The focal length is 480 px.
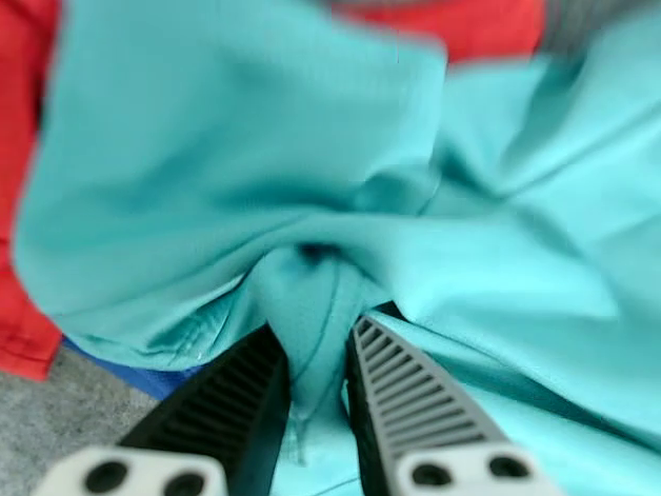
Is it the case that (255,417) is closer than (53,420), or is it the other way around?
(255,417)

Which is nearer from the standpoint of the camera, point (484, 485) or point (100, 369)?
point (484, 485)

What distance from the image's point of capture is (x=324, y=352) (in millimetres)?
119

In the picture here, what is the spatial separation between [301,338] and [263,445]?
1.19 inches

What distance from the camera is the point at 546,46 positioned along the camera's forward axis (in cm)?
16.2

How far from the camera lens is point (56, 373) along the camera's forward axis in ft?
0.589

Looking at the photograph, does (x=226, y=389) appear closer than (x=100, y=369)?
Yes

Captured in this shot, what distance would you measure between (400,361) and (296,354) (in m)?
0.027

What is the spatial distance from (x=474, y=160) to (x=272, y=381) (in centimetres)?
8.7

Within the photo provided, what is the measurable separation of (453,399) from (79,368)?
0.148 metres

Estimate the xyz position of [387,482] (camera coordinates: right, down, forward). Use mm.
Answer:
(9, 36, 74)

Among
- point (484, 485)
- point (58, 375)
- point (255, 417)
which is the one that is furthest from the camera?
point (58, 375)

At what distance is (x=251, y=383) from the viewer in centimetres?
10.0

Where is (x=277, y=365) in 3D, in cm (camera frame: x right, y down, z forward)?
(-1.2, 2.7, 10.8)

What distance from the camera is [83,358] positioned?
0.590ft

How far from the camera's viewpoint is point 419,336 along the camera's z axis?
0.139 meters

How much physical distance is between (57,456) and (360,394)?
0.490 ft

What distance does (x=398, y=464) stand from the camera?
0.245ft

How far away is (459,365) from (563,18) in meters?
0.121

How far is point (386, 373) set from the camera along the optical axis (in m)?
0.102

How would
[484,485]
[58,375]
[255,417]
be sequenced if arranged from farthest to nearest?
1. [58,375]
2. [255,417]
3. [484,485]

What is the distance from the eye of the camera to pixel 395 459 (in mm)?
78

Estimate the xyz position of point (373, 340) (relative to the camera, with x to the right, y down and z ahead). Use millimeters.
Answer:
(10, 23, 117)
